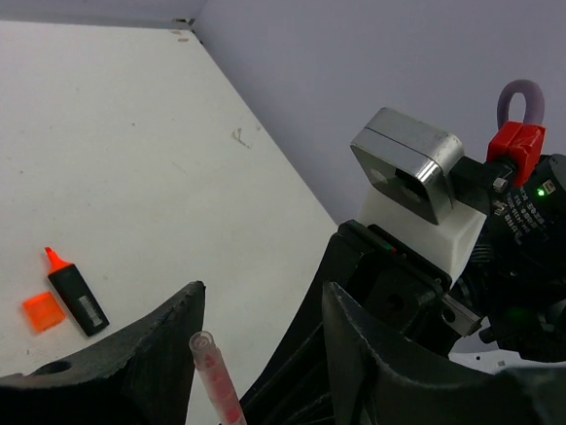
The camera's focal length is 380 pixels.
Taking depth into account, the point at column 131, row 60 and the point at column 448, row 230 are 61.9 centimetres apart.
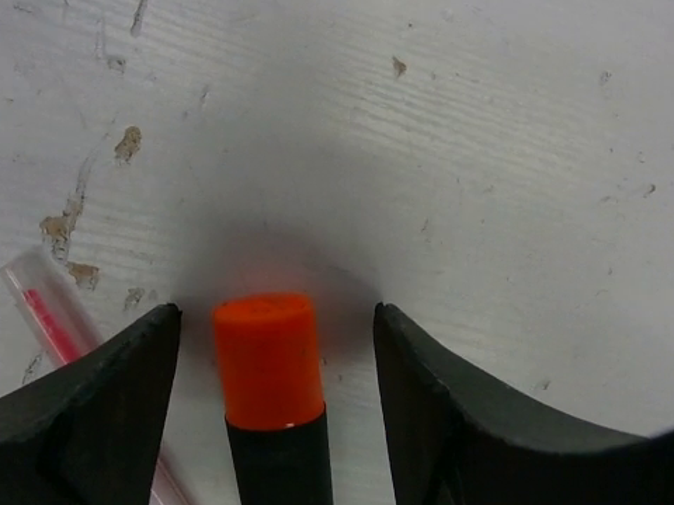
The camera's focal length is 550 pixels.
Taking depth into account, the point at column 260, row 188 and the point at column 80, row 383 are 6.7 centimetres apart.
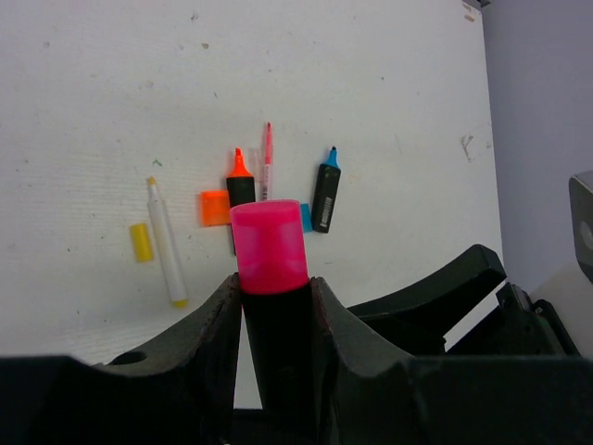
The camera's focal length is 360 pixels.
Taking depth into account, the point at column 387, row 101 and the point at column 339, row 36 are 10.6 centimetres apart.
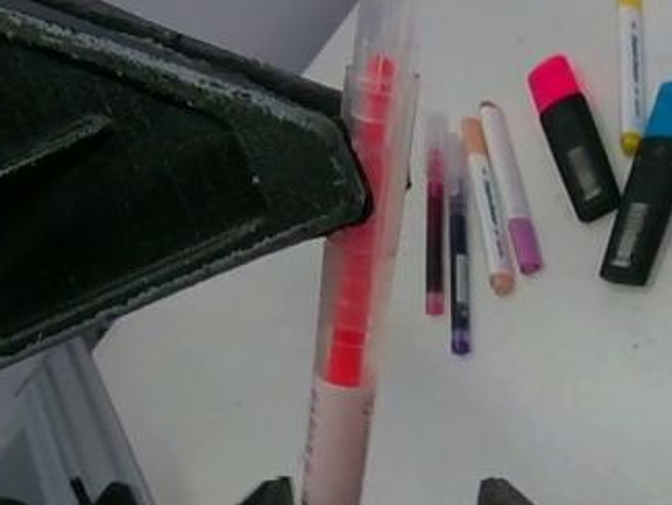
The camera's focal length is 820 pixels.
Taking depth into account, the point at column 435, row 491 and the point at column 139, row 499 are 24.7 centimetres apart.
